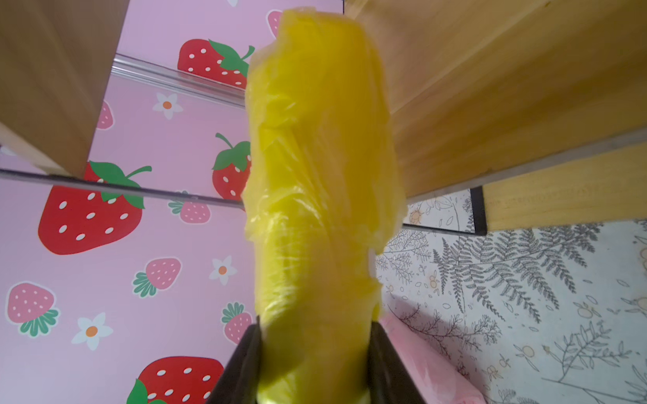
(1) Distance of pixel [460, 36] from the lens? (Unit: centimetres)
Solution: 12.5 centimetres
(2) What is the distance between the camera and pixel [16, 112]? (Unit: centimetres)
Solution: 9.1 centimetres
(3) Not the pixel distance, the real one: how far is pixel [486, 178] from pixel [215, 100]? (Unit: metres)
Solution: 0.686 metres
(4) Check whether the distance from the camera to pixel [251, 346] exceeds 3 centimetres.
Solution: Yep
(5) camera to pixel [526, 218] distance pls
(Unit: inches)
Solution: 9.5 inches
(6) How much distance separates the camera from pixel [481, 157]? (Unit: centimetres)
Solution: 11.0 centimetres
